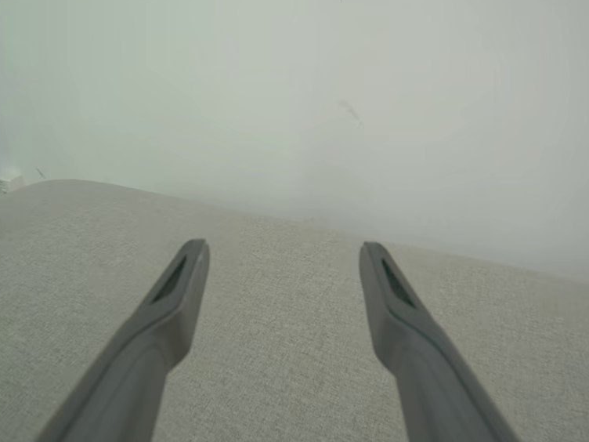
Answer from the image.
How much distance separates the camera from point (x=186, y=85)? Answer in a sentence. The depth of point (x=186, y=85) is 73.5 cm.
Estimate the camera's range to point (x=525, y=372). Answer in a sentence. Measured from the camera, point (x=525, y=372) is 26.8 cm away.
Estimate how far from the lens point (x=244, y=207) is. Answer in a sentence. Point (x=244, y=207) lies at roughly 81.3 cm from the camera.
